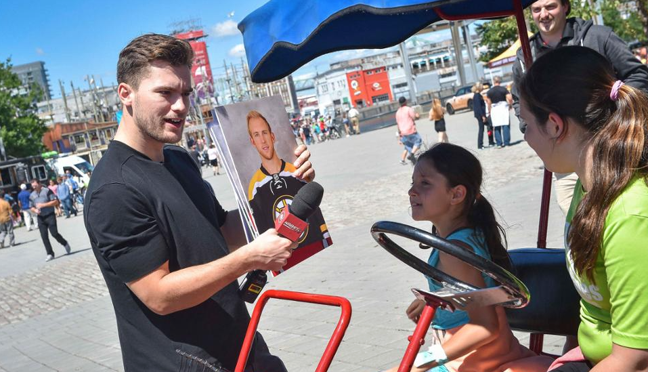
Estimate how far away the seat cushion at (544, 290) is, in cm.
263.1
